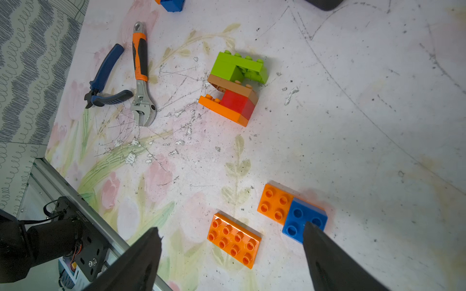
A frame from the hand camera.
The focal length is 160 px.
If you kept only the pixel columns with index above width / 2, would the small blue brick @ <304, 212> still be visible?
Yes
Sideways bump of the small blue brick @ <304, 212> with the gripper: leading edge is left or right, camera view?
Right
